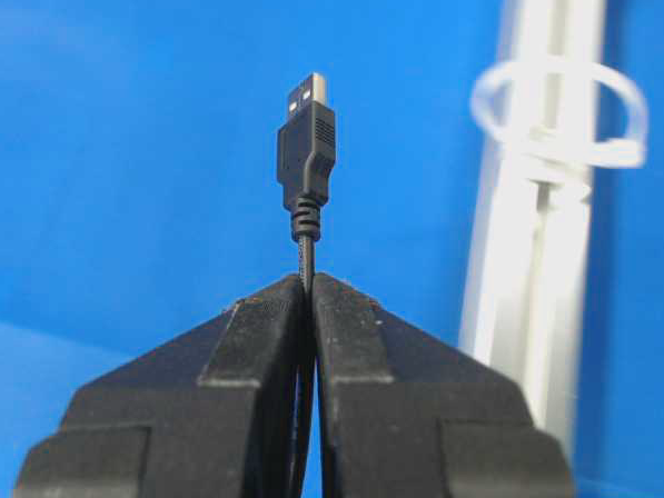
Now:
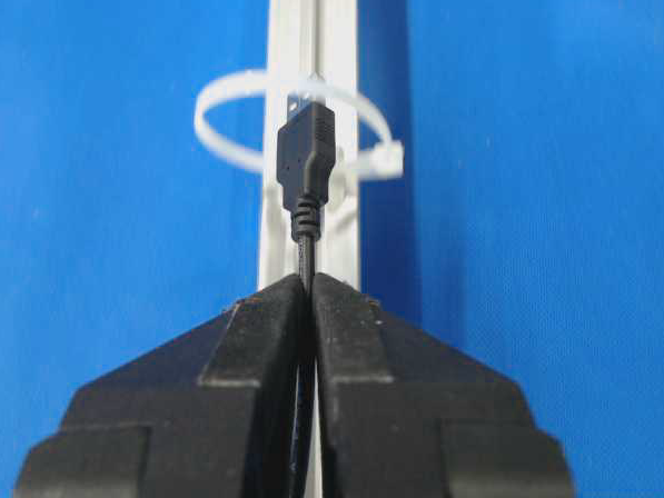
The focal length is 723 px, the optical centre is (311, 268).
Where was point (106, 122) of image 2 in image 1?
[353, 77]
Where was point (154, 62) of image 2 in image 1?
[398, 31]
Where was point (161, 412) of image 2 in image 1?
on the gripper
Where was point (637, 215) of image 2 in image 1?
out of view
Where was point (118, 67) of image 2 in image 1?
[366, 30]
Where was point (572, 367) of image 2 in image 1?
out of view
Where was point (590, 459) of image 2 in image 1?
out of view
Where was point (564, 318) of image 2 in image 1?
out of view
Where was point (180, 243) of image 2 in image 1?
[413, 191]
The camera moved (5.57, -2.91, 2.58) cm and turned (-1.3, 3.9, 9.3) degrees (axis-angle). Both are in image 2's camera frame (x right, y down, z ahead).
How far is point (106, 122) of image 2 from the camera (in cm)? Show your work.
Same point in image 1: (353, 77)
Lens distortion: small
Without the rotation = (353, 77) rotated by (1.3, -3.9, -9.3) degrees = (271, 59)
Shift in x = 271 − 106 = 165 px
Pixels from centre = 271 − 311 = -40 px
Depth = (focal length × move right − pixels from centre × move ahead) ÷ shift = (723 × 5.57 − (-40) × 2.58) ÷ 165 = (4027.11 − (-103.2)) ÷ 165 = 4130.31 ÷ 165 = 25.0 cm
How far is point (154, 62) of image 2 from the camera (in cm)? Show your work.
Same point in image 1: (398, 31)
Lens distortion: small
Without the rotation = (398, 31) rotated by (1.3, -3.9, -9.3) degrees = (308, 7)
Shift in x = 308 − 154 = 154 px
Pixels from centre = 308 − 311 = -3 px
Depth = (focal length × move right − pixels from centre × move ahead) ÷ shift = (723 × 5.57 − (-3) × 2.58) ÷ 154 = (4027.11 − (-7.74)) ÷ 154 = 4034.85 ÷ 154 = 26.2 cm
